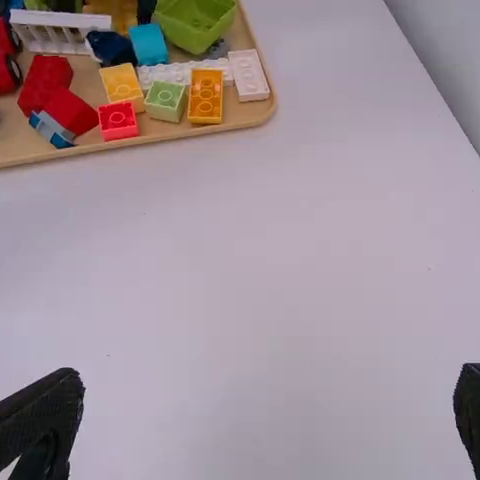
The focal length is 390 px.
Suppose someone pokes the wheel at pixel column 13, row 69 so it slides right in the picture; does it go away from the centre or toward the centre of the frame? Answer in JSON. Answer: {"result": "toward the centre"}
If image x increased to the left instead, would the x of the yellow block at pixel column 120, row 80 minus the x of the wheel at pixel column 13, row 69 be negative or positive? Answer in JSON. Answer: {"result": "negative"}
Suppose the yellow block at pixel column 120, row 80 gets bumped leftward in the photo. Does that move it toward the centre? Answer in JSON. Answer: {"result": "no"}
